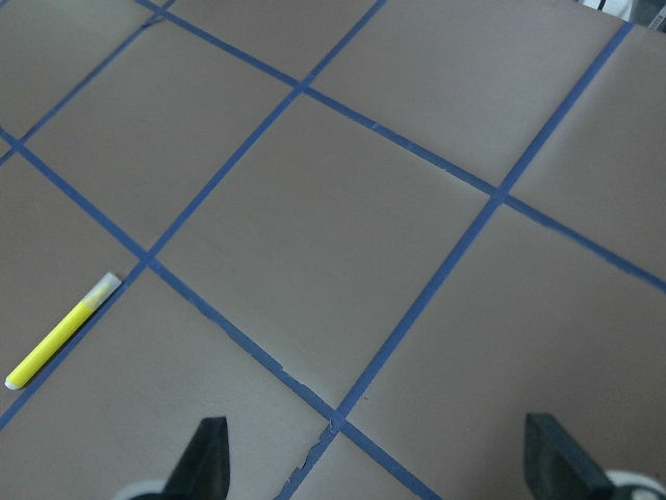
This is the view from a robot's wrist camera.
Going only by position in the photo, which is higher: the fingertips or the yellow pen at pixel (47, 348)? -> The yellow pen at pixel (47, 348) is higher in the photo.
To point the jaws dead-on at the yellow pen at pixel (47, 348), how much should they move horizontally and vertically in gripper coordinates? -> You'd move 28.2 cm left and 6.3 cm down.
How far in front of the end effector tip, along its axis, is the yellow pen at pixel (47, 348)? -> Still 28.3 cm.
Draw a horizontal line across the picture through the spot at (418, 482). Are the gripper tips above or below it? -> The gripper tips appear above the spot at (418, 482) in the picture.
